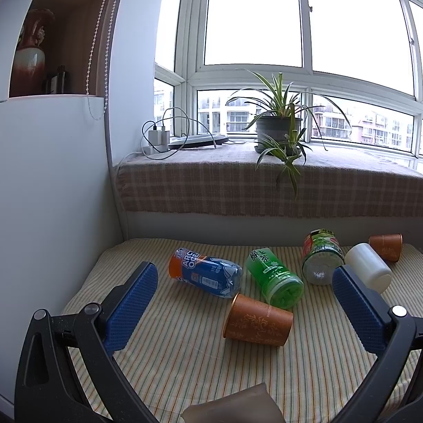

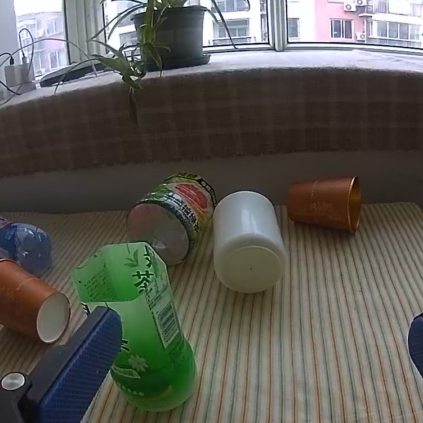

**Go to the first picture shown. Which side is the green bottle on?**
Right

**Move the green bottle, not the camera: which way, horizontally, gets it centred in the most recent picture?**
Right

